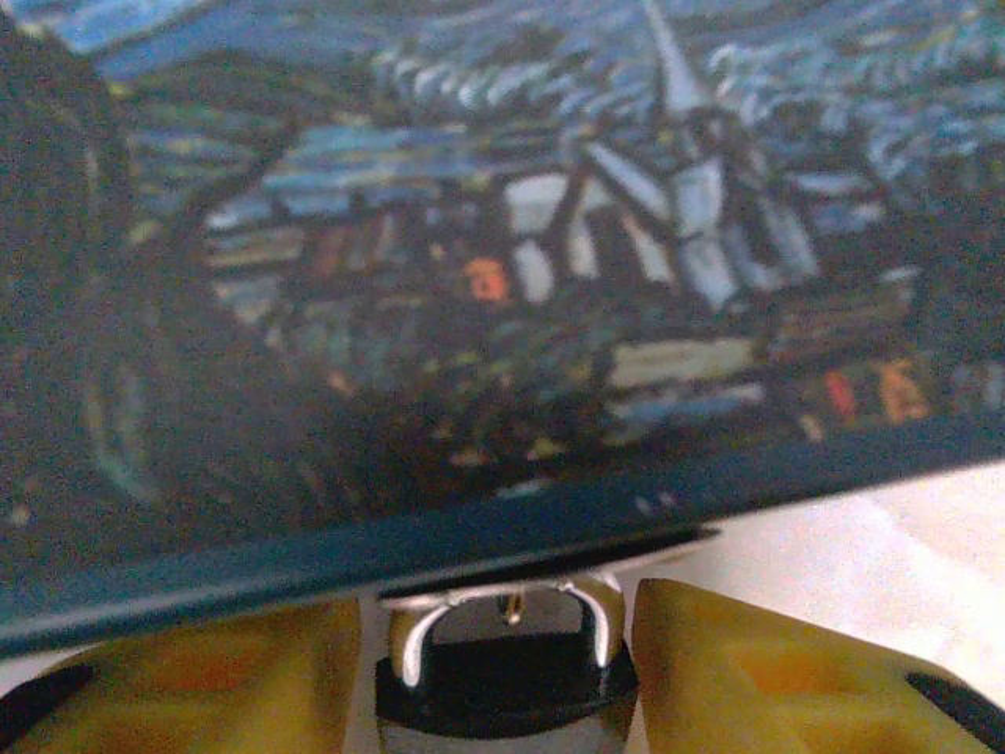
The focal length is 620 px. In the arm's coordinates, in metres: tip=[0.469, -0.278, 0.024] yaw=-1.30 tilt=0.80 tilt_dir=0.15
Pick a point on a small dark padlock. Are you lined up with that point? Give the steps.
Small dark padlock: pixel (539, 691)
Going straight down, the gripper lands at: (497, 607)
Error right in the picture ≈ 0.003 m
Error up in the picture ≈ -0.009 m
Picture right, in the arm's axes = (cos(yaw), sin(yaw)) = (cos(-1.30), sin(-1.30)) = (0.267, -0.964)
Picture up, in the arm's axes = (-sin(yaw), cos(yaw)) = (0.964, 0.267)
Move = error right * picture right + error up * picture up = 0.003 * (0.267, -0.964) + (-0.009) * (0.964, 0.267) = (-0.008, -0.005) m
New position = tip + move = (0.469, -0.278) + (-0.008, -0.005) = (0.461, -0.283) m
Distance to move = sqrt((-0.008)^2 + (-0.005)^2) = 0.009 m
Lined up (within 0.02 m)? 0.009 < 0.02, so yes
